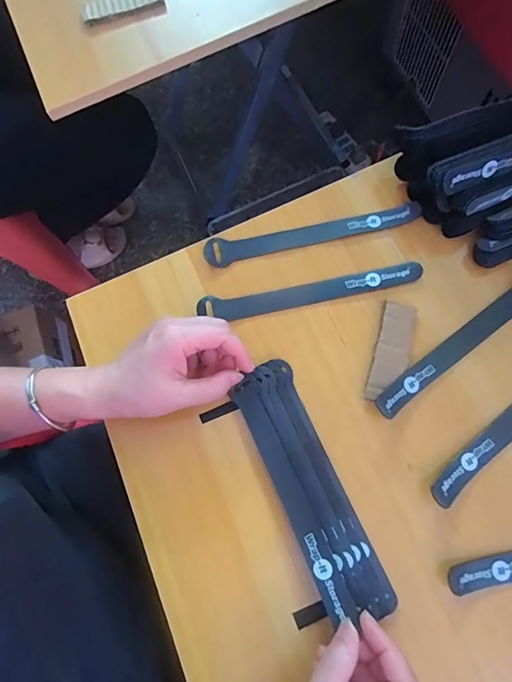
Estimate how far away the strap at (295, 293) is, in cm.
35.6
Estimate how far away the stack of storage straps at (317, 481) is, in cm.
30.6
